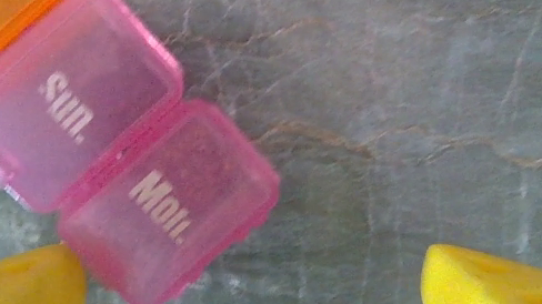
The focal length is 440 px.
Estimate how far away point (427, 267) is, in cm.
9.3
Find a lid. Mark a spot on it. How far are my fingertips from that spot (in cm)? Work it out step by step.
Where the fingertips would meet: pixel (255, 266), depth ~ 9.3 cm
Lid: pixel (87, 78), depth ~ 8.1 cm
Ahead = object depth - fingertip depth = 8.1 - 9.3 = -1.2 cm
Right of the fingertips ~ -3.2 cm
Down from the fingertips ~ -4.0 cm
Straight-line distance = sqrt(ahead**2 + right**2 + down**2) = sqrt((-1.2)**2 + (-3.2)**2 + (-4.0)**2) = 5.3 cm
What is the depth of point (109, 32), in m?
0.081
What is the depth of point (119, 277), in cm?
8.5
